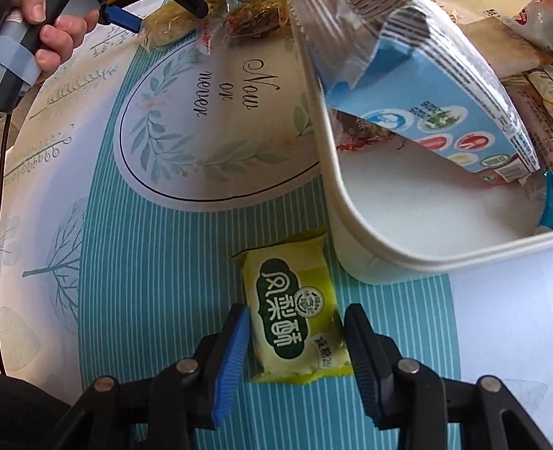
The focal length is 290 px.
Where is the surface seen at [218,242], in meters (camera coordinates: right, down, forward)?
(-0.032, 0.009, 0.158)

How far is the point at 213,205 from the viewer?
0.547ft

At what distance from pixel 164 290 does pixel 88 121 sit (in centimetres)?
19.3

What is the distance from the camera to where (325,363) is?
0.11 m

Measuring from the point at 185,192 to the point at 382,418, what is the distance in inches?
6.25

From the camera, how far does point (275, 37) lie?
21.3 centimetres

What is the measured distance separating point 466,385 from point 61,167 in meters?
0.31

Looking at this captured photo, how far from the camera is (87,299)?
0.16m

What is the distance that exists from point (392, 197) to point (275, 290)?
82mm

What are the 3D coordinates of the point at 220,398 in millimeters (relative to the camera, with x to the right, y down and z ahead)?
(-17, 48, 69)

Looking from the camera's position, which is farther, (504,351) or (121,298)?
(121,298)

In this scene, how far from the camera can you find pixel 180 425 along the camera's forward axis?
54 mm

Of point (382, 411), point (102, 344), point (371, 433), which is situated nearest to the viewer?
point (382, 411)

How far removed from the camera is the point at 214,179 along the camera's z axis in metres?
0.17

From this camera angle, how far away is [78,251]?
0.17 m

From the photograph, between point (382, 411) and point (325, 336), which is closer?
point (382, 411)

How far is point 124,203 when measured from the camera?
0.18m

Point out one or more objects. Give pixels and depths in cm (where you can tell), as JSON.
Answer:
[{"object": "yellow pineapple cake packet", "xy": [292, 316], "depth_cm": 11.8}, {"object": "white basket", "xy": [389, 255]}]
